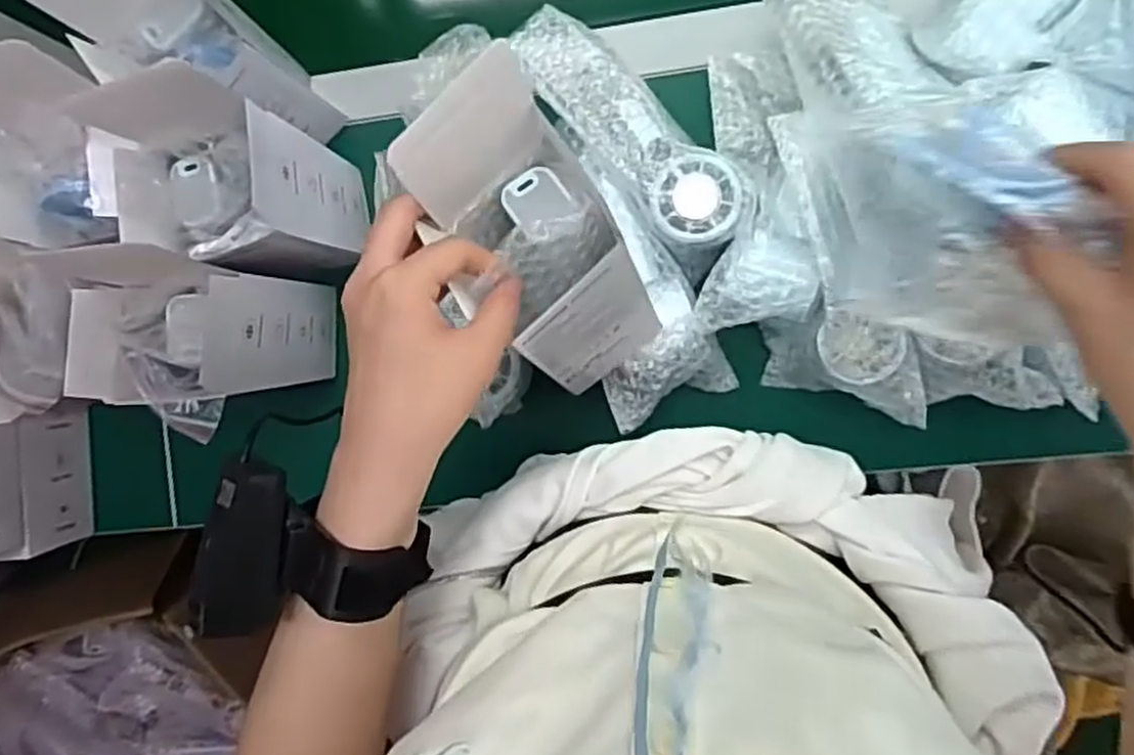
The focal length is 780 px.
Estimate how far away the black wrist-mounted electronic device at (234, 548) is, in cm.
31.9
